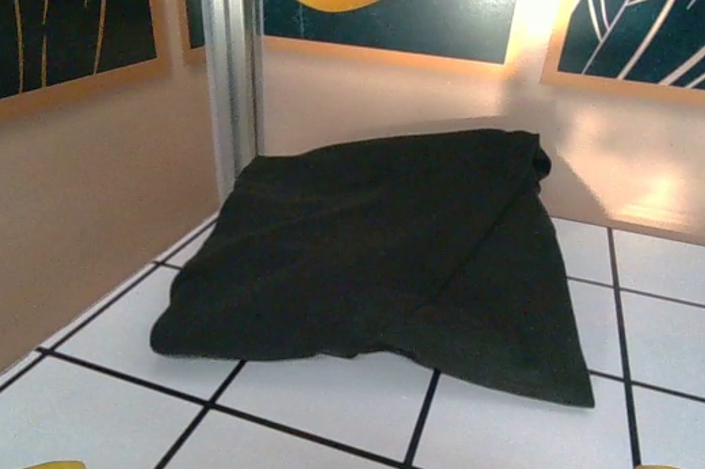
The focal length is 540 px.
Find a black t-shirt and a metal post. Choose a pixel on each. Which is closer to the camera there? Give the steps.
Black t-shirt: at (381, 259), depth ≈ 30.1 cm
Metal post: at (232, 76), depth ≈ 48.2 cm
Comparison: 30.1 < 48.2
Closer: black t-shirt
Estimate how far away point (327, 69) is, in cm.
47.8
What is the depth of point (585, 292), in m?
0.364
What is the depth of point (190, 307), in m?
0.281
